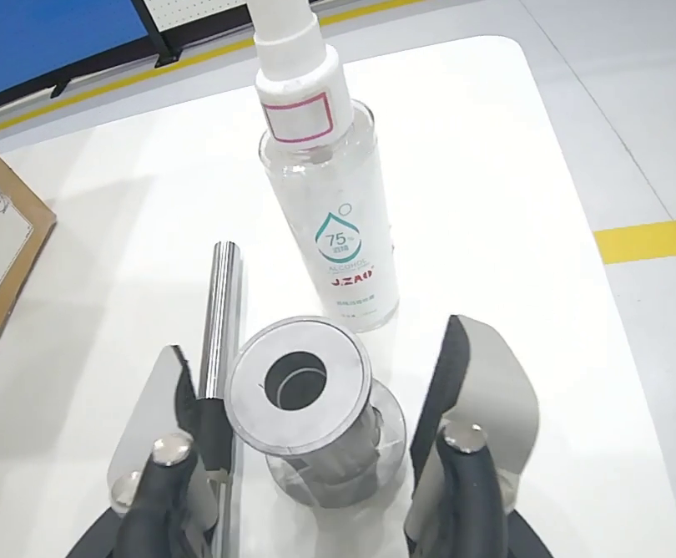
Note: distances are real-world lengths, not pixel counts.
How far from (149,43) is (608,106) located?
84.48 inches

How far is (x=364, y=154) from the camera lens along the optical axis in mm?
135

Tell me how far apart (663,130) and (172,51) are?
2.217m

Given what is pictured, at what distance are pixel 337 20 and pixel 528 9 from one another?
0.803 meters

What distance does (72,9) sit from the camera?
6.603 ft

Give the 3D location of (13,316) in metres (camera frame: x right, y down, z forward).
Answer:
(-0.227, 0.027, 0.272)

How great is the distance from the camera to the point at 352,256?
0.162 m

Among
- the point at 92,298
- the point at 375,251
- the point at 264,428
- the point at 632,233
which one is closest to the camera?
the point at 264,428

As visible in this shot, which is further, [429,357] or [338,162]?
[429,357]

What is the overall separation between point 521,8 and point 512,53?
1.673 metres

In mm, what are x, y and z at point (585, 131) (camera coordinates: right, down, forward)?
(683, -401, 1145)

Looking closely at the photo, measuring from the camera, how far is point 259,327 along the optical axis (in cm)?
21.6

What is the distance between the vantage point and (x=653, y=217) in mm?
938

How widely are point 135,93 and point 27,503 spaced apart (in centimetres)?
226.3

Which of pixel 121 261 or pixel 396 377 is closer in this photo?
pixel 396 377

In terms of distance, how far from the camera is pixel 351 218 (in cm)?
14.7

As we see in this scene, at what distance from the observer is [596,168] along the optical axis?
105.9 centimetres

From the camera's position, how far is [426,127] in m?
0.284

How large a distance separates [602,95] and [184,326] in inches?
56.26

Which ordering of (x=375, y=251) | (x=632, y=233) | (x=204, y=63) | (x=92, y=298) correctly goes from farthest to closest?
(x=204, y=63), (x=632, y=233), (x=92, y=298), (x=375, y=251)

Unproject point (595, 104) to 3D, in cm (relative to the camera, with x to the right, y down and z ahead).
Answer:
(74.5, -49.9, 120.1)

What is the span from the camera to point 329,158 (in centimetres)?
12.9

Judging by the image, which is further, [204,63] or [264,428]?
[204,63]
